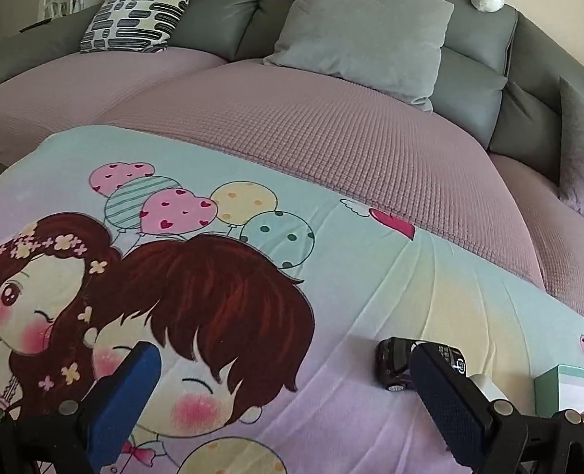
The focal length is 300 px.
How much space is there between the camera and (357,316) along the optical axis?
7.72 inches

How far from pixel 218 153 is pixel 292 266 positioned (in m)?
0.170

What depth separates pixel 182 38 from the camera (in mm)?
724

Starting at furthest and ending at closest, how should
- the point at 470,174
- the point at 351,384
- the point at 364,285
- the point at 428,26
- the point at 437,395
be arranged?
the point at 428,26
the point at 470,174
the point at 364,285
the point at 351,384
the point at 437,395

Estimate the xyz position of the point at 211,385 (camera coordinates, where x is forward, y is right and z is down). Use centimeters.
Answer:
(14.6, -4.5, 8.3)

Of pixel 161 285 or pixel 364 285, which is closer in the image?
pixel 161 285

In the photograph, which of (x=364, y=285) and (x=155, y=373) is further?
(x=364, y=285)

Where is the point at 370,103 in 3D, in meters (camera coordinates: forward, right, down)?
(0.517, 0.151, -0.259)

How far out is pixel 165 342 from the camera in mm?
156

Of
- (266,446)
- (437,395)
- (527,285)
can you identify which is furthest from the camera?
(527,285)

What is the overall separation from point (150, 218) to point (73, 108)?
42.7 centimetres

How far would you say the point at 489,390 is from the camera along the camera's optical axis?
0.484 feet

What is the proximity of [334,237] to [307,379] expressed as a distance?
0.122 metres

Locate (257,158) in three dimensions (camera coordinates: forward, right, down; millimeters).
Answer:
(333, -39, -92)

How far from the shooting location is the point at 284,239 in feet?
0.760

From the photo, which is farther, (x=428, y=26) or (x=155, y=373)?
(x=428, y=26)

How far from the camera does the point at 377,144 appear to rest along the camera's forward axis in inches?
15.91

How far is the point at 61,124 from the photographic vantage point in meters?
0.387

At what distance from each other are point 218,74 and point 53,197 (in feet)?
1.407

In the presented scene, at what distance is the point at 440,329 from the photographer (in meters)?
0.201

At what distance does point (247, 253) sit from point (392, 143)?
32.0 cm

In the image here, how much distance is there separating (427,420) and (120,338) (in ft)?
0.664

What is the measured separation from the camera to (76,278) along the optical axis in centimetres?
16.4
